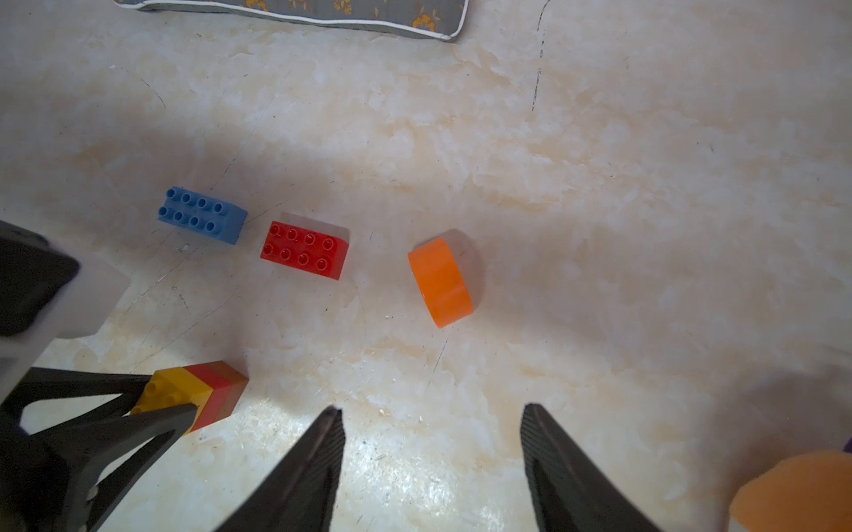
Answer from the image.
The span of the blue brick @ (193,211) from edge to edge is 3 cm.
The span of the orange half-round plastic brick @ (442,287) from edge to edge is 3 cm.
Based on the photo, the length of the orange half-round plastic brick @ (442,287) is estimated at 6 cm.
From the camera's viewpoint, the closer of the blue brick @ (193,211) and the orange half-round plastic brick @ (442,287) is the orange half-round plastic brick.
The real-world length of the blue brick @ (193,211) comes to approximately 7 cm.
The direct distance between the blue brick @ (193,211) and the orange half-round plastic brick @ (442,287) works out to 23 cm.
